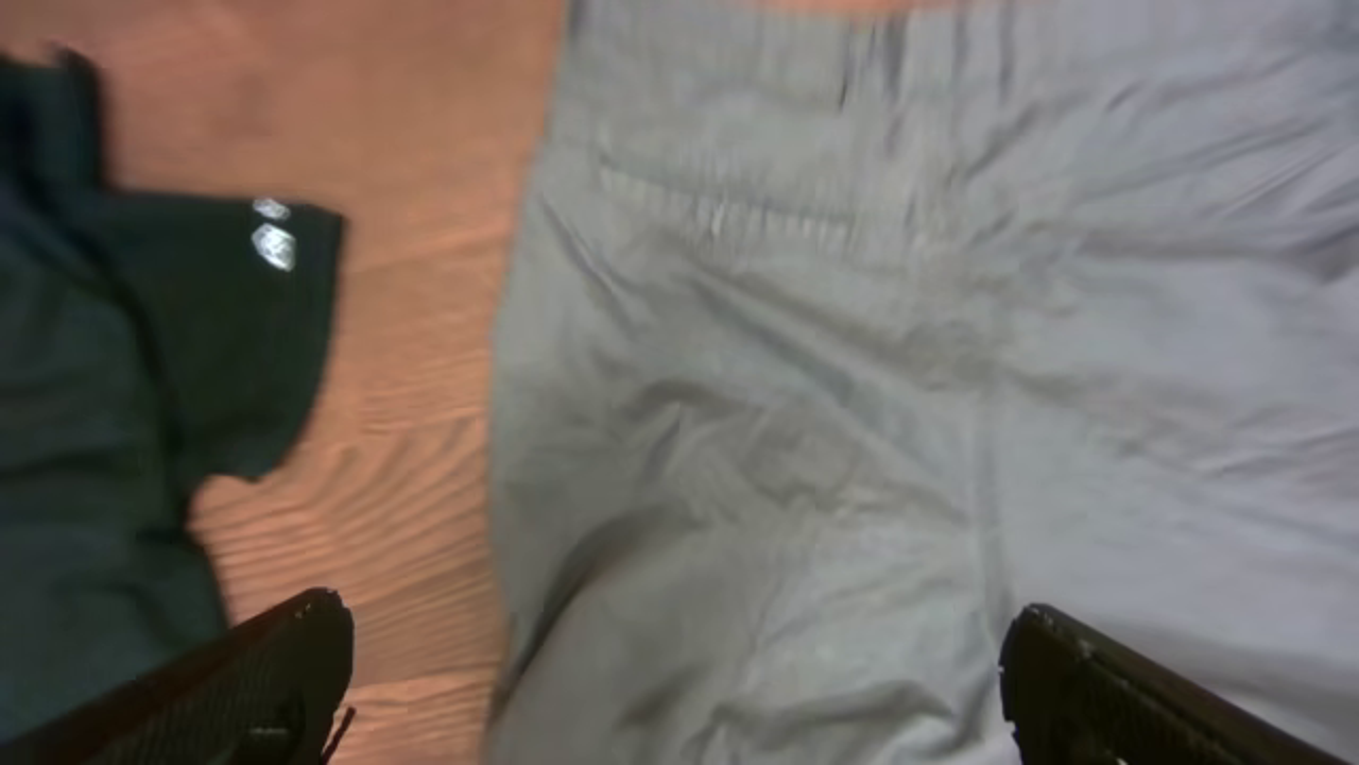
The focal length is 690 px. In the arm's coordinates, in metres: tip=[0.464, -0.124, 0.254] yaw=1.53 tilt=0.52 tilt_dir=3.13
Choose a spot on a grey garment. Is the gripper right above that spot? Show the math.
Grey garment: pixel (926, 330)
Going straight down, the gripper lands at: (686, 482)
Error right in the picture ≈ 0.123 m
Error up in the picture ≈ 0.079 m
Picture right, in the arm's axes = (cos(yaw), sin(yaw)) = (cos(1.53), sin(1.53)) = (0.041, 0.999)
Picture up, in the arm's axes = (-sin(yaw), cos(yaw)) = (-0.999, 0.041)
Move = error right * picture right + error up * picture up = 0.123 * (0.041, 0.999) + 0.079 * (-0.999, 0.041) = (-0.074, 0.126) m
New position = tip + move = (0.464, -0.124) + (-0.074, 0.126) = (0.390, 0.002) m
Length of the move = sqrt((-0.074)^2 + 0.126^2) = 0.146 m
Lined up (within 0.02 m)? 0.146 >= 0.02, so no
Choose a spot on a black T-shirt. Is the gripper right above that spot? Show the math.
Black T-shirt: pixel (166, 290)
Going straight down, the gripper lands at: (686, 482)
Error right in the picture ≈ -0.268 m
Error up in the picture ≈ 0.096 m
Picture right, in the arm's axes = (cos(yaw), sin(yaw)) = (cos(1.53), sin(1.53)) = (0.041, 0.999)
Picture up, in the arm's axes = (-sin(yaw), cos(yaw)) = (-0.999, 0.041)
Move = error right * picture right + error up * picture up = -0.268 * (0.041, 0.999) + 0.096 * (-0.999, 0.041) = (-0.107, -0.264) m
New position = tip + move = (0.464, -0.124) + (-0.107, -0.264) = (0.357, -0.388) m
Length of the move = sqrt((-0.107)^2 + (-0.264)^2) = 0.285 m
Lined up (within 0.02 m)? 0.285 >= 0.02, so no
